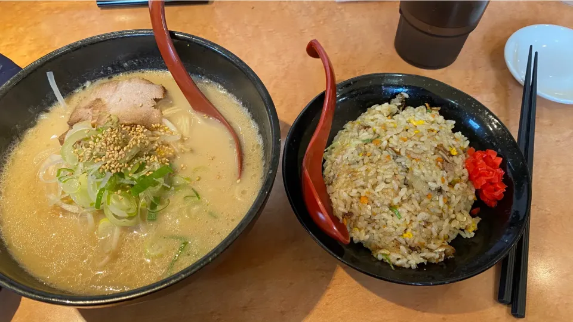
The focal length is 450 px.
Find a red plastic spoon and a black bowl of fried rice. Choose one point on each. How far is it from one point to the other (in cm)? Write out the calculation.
Red plastic spoon: at (315, 157), depth ≈ 34.2 cm
Black bowl of fried rice: at (400, 198), depth ≈ 32.6 cm
Offset across the image ≈ 6.8 cm
Depth offset = 34.2 - 32.6 = 1.6 cm
Total distance = √(offset across the image² + depth offset²) = √(6.8² + 1.6²) = 7.0 cm
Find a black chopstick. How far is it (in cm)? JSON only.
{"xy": [521, 248], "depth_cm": 33.5}
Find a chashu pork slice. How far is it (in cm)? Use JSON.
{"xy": [121, 103], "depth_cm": 35.4}
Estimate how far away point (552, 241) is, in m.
0.356
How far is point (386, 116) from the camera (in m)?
0.376
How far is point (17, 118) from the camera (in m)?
0.345
